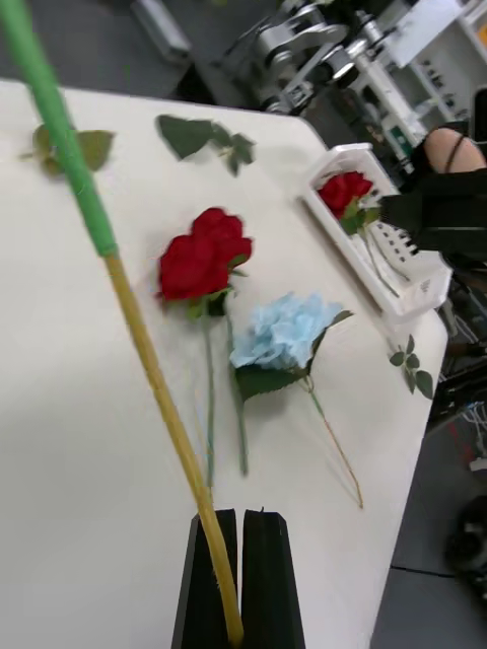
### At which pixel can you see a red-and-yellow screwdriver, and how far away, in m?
red-and-yellow screwdriver not visible

### Do you see a red flower anywhere?
yes

